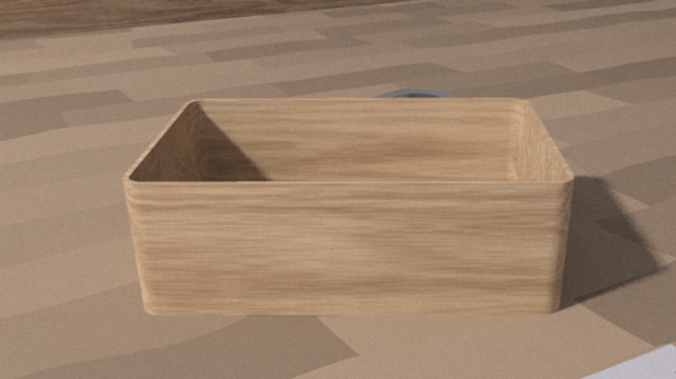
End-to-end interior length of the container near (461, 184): 12.3 cm
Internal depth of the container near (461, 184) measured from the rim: 4.1 cm
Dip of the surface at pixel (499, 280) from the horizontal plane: 90°
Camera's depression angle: 22°
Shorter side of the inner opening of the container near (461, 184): 8.2 cm
